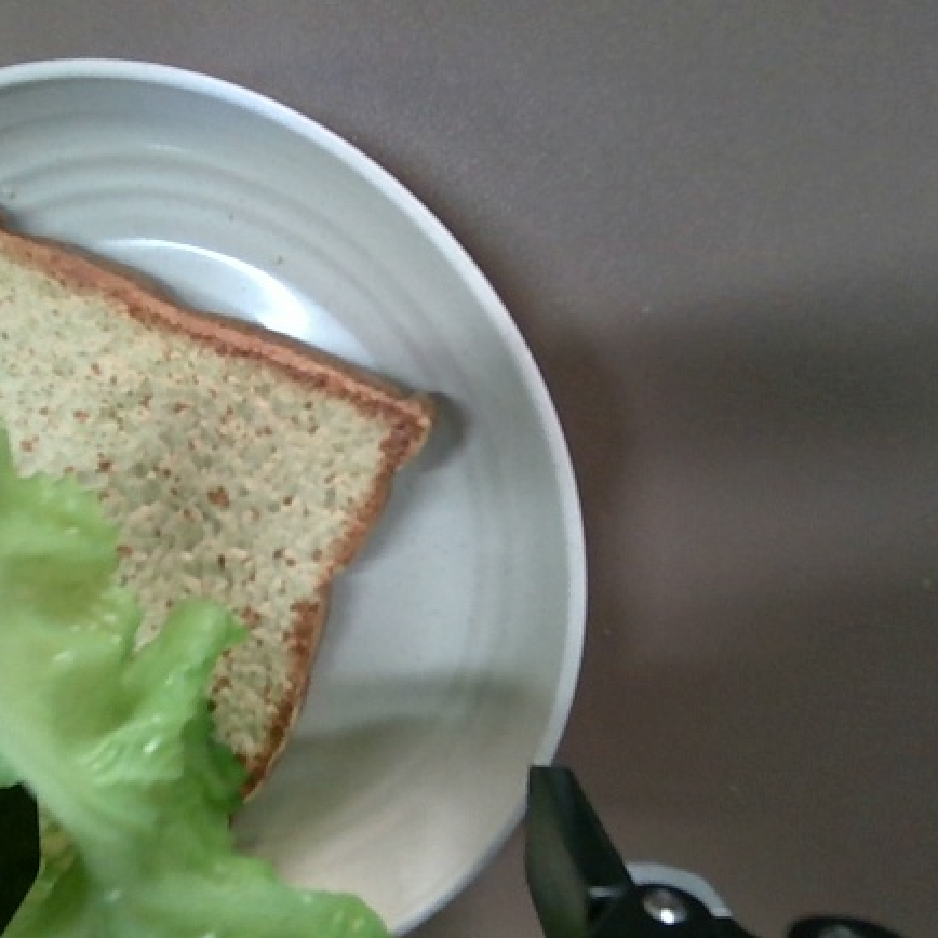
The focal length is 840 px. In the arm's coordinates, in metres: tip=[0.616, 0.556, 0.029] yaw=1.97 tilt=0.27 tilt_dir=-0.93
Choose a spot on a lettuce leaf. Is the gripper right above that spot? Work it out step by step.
Lettuce leaf: pixel (59, 673)
Going straight down, the gripper lands at: (334, 715)
Offset right in the image ≈ -0.029 m
Offset up in the image ≈ 0.034 m
Image right, in the arm's axes = (cos(yaw), sin(yaw)) = (cos(1.97), sin(1.97)) = (-0.389, 0.921)
Image up, in the arm's axes = (-sin(yaw), cos(yaw)) = (-0.921, -0.389)
Move = offset right × image right + offset up × image up = -0.029 × (-0.389, 0.921) + 0.034 × (-0.921, -0.389) = (-0.020, -0.040) m
New position = tip + move = (0.616, 0.556) + (-0.020, -0.040) = (0.596, 0.516) m
Distance to move = √((-0.020)² + (-0.040)²) = 0.045 m
Lined up (within 0.02 m)? 0.045 ≥ 0.02, so no
